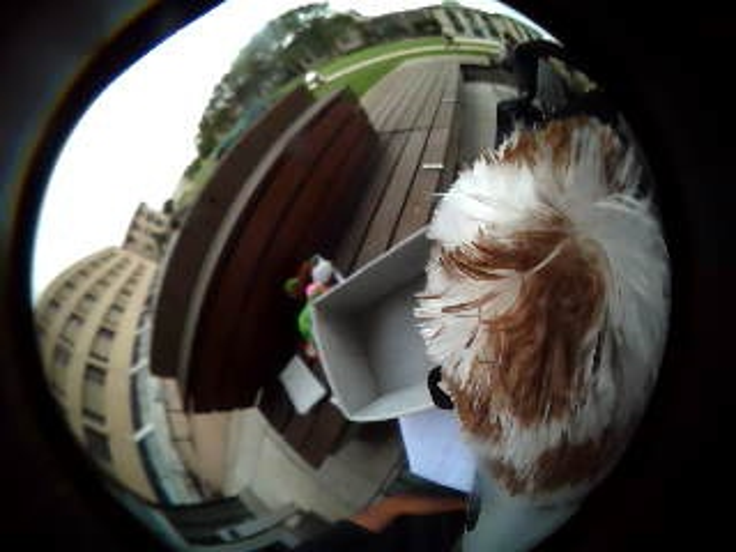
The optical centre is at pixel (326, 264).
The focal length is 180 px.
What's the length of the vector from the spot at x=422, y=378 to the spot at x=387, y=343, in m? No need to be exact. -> 0.12
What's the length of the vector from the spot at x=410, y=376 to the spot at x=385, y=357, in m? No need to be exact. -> 0.08
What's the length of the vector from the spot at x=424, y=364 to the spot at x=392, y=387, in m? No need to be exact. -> 0.10
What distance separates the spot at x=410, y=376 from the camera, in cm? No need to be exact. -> 34
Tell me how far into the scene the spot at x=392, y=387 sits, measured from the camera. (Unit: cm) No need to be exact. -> 36
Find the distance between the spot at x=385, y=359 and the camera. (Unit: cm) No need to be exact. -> 39
